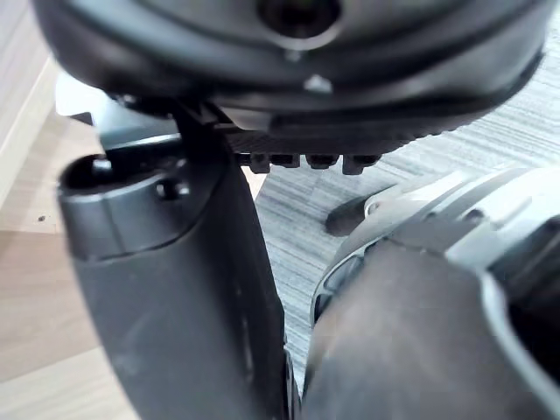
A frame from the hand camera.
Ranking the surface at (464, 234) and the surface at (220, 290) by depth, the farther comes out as the surface at (464, 234).
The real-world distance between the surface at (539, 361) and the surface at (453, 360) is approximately 1.9 cm.
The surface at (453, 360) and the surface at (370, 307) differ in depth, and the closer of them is the surface at (453, 360).
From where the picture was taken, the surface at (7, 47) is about 24.6 cm away.
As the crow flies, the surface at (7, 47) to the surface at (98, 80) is 33.6 cm.
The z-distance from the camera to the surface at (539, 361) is 6.3 cm.
